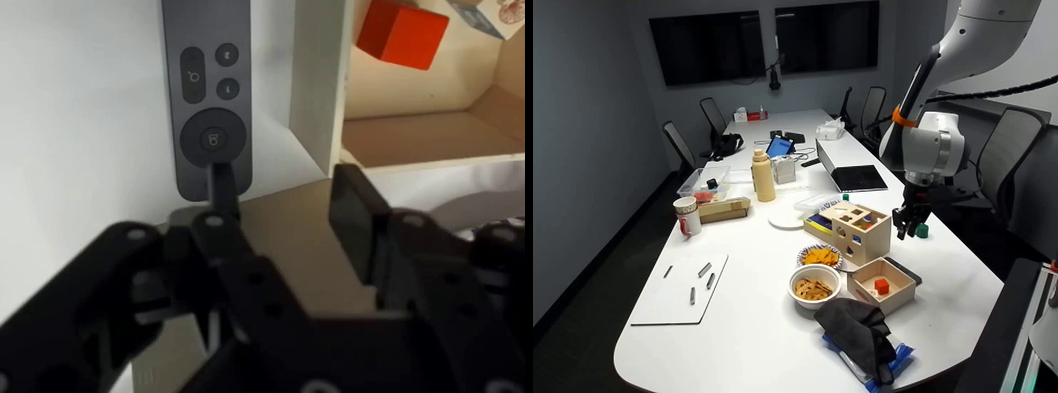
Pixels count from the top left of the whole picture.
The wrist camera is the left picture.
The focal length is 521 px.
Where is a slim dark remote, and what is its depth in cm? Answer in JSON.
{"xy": [207, 24], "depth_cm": 26.9}
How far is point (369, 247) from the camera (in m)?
0.134
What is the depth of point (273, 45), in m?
0.287
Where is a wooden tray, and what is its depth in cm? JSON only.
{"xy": [322, 24], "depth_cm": 24.7}
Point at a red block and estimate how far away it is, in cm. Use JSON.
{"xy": [404, 33], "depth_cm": 26.0}
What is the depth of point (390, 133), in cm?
29.4
